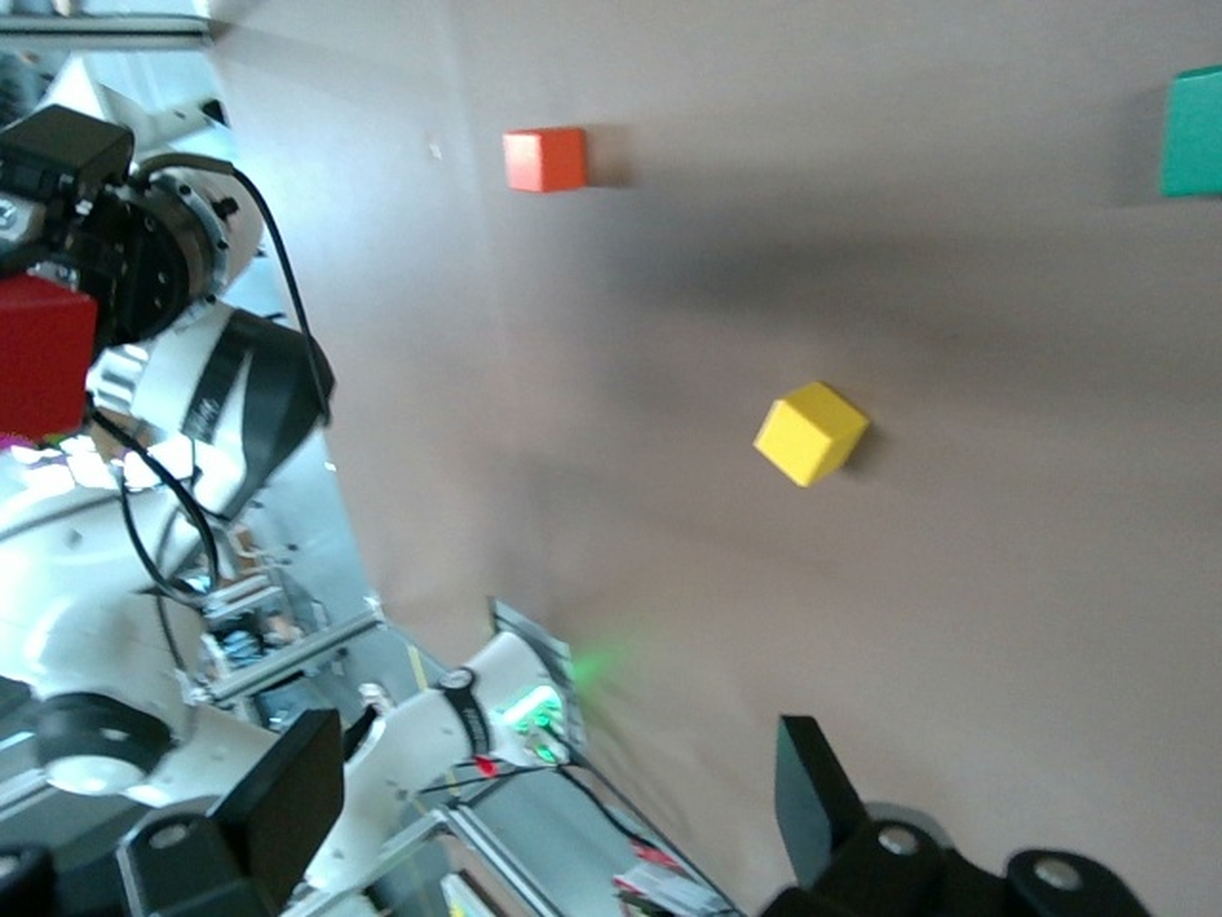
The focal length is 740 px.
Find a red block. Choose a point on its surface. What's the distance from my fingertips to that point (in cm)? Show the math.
Where the fingertips would meet: pixel (567, 731), depth ≈ 16.4 cm
Red block: pixel (545, 157), depth ≈ 63.3 cm
Forward = object depth − fingertip depth = 63.3 − 16.4 = 46.9 cm
Right of the fingertips ≈ -5.0 cm
Down from the fingertips ≈ -32.1 cm
Total distance = √(forward² + right² + down²) = √(46.9² + (-5.0)² + (-32.1)²) = 57.1 cm
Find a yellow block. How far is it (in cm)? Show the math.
Pixel: (812, 428)
Edge pixels: (780, 468), (838, 396)
Apparent size = √((838 − 780)² + (468 − 396)²) = 92 px
Real size ≈ 6.6 cm
Depth = focal length × real size ÷ apparent size = 740 × 6.6 ÷ 92 = 53.1 cm
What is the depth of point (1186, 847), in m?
0.466
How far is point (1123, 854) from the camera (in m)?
0.499
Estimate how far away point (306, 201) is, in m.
1.174
